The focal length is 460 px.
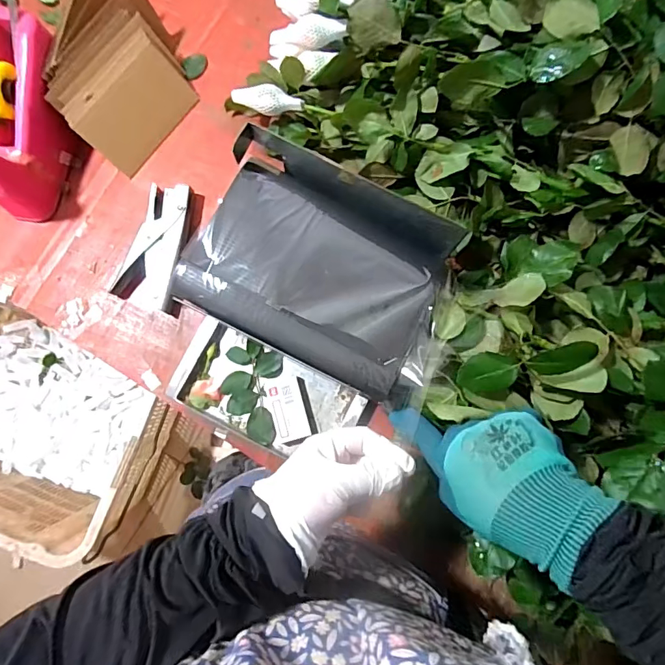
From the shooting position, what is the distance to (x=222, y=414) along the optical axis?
1.727 feet

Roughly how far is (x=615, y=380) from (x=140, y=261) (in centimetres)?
50.5

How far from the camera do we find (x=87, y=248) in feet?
1.822

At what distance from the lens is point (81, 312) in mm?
548

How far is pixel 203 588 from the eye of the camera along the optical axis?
0.900 feet

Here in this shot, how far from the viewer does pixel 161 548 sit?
0.295 metres

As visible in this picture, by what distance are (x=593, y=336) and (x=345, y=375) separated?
0.740 feet

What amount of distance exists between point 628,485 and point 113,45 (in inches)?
26.83

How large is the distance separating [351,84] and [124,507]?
37.65 inches

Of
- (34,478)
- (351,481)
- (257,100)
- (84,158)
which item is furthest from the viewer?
(34,478)

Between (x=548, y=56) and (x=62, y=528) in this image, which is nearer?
(x=548, y=56)

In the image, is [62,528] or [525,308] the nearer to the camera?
[525,308]

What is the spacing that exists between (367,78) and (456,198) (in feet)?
0.535

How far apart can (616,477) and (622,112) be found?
0.333 m

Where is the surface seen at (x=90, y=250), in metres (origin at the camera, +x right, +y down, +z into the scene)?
(-0.294, -0.100, 0.554)

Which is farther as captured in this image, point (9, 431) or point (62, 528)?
point (9, 431)

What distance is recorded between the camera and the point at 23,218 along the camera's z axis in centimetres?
54.6

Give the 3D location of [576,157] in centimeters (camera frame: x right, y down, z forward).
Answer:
(25.3, -18.2, 47.2)

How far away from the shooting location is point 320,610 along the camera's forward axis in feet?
0.998

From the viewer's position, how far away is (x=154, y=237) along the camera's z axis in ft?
1.762

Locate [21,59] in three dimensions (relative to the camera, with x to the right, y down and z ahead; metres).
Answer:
(-0.336, -0.295, 0.492)

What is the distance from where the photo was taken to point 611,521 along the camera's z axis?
28.4 centimetres

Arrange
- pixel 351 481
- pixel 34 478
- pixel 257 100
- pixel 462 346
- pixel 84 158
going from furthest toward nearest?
1. pixel 34 478
2. pixel 84 158
3. pixel 257 100
4. pixel 462 346
5. pixel 351 481
